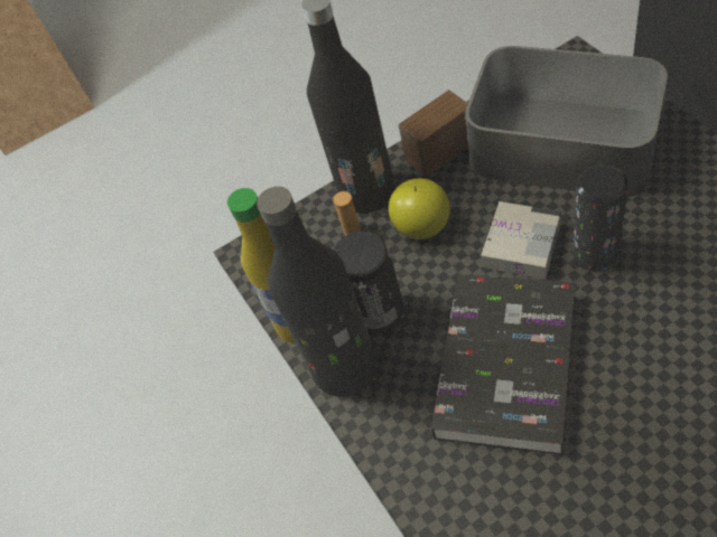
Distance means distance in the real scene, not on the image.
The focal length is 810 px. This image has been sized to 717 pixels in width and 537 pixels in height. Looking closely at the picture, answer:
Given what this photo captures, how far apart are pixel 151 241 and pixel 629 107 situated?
160.4cm

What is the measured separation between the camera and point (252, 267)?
0.839 meters

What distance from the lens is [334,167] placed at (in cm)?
99.1

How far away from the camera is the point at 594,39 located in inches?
97.99

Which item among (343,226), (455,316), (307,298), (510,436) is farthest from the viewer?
(343,226)

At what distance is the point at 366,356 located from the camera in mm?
871

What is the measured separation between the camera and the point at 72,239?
7.886 feet

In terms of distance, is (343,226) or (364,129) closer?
(364,129)

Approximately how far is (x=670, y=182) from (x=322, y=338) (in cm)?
49.6

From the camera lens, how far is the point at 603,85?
1047mm

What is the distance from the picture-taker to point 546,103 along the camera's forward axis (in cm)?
109.8

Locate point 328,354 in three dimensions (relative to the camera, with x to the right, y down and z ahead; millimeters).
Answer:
(-30, 87, 822)

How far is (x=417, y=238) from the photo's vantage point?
987 millimetres

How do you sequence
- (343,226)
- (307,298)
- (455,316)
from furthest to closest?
(343,226) > (455,316) > (307,298)

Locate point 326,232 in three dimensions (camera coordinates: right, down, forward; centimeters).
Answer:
(-4.1, -4.7, 104.3)

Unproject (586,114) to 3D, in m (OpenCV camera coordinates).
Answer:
(0.306, -0.207, 1.073)

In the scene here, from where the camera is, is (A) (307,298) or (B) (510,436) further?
(B) (510,436)

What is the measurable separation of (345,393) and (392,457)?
0.091m

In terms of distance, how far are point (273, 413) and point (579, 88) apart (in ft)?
3.856

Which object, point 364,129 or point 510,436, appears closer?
point 510,436

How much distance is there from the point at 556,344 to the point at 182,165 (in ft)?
6.077

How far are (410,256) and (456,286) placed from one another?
0.094 meters

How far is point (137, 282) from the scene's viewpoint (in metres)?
2.264
